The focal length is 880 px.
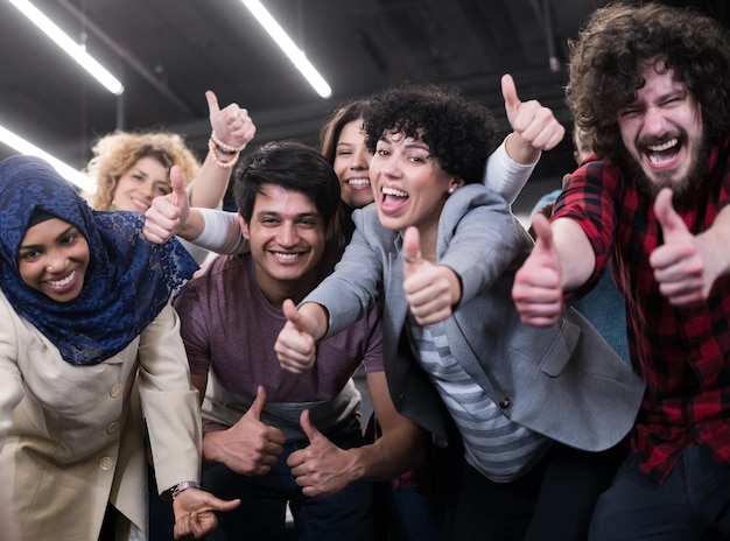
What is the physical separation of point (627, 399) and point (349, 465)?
2.49 ft

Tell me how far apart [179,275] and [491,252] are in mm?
1007

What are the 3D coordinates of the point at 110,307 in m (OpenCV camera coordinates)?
(-0.66, 0.09, 2.25)

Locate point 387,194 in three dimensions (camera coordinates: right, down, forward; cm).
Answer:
(6, -19, 212)

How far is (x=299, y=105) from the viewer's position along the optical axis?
8188 mm

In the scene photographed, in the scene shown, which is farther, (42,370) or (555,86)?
(555,86)

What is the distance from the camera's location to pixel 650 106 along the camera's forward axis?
1889 mm

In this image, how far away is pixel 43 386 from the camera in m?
2.12

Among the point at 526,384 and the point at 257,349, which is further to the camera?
the point at 257,349

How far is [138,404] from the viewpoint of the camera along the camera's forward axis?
2.46 meters

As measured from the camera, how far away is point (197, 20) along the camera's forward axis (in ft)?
26.1

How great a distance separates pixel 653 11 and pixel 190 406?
1.51 metres

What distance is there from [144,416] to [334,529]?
2.11 ft

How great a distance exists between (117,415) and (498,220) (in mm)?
1119

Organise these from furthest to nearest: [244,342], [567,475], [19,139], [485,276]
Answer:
[19,139], [244,342], [567,475], [485,276]

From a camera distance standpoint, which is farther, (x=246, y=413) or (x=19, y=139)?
(x=19, y=139)

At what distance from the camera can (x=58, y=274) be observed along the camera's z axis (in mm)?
2152

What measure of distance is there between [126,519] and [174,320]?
21.5 inches

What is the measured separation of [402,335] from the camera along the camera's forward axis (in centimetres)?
218

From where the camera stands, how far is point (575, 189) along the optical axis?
1.94 metres

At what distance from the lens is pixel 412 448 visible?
2441 millimetres

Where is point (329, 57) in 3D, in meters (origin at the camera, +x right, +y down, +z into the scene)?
(-0.36, -2.13, 8.75)

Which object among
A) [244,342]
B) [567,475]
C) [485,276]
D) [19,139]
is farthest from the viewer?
[19,139]
